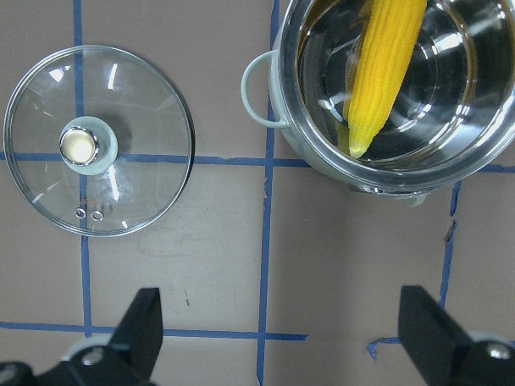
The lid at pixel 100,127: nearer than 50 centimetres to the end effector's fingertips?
yes

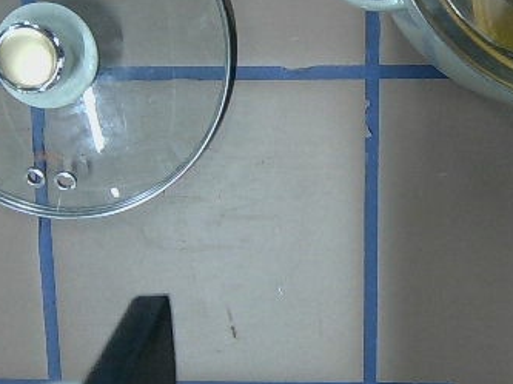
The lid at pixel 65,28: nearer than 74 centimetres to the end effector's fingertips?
yes

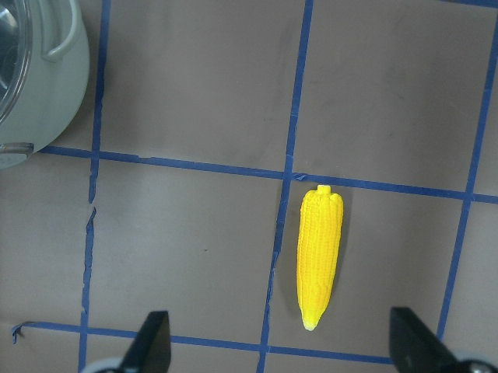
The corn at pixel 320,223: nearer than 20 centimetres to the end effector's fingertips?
no

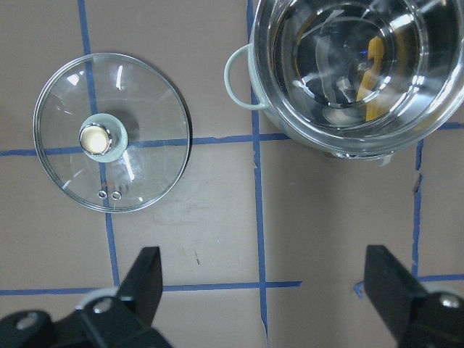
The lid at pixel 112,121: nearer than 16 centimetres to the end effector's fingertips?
no

